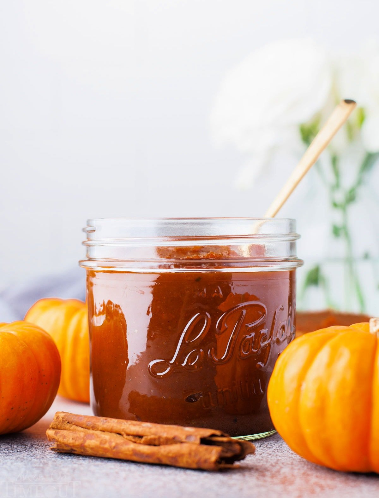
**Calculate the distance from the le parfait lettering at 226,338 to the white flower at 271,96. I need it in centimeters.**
18.0

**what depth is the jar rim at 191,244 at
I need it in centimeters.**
37.5

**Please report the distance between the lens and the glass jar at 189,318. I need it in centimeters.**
36.4

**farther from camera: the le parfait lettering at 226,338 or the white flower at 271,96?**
white flower

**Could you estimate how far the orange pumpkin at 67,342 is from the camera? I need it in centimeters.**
45.2

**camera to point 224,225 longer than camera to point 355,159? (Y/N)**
N

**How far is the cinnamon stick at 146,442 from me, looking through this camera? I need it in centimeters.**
34.7

